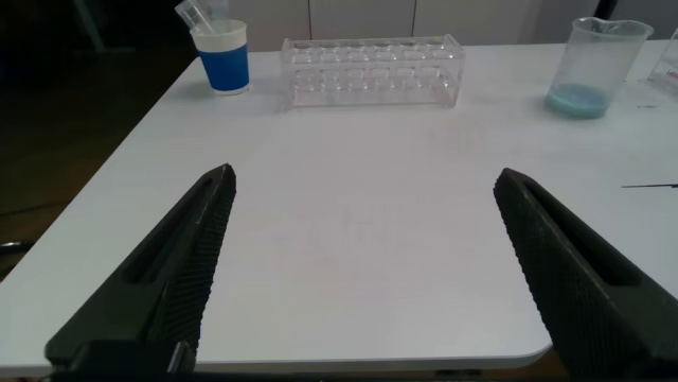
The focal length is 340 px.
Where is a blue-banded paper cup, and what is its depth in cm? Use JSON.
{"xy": [222, 47], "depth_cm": 46.8}
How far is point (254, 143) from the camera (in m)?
0.416
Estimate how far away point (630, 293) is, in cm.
6.9
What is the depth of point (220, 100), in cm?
51.0
